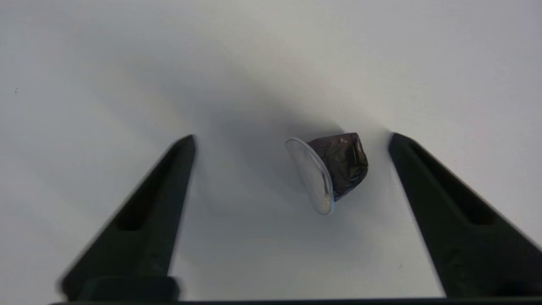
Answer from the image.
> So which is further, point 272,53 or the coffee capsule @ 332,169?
point 272,53
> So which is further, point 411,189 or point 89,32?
point 89,32
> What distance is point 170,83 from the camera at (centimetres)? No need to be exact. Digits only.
13
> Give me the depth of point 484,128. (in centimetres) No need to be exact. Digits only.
14
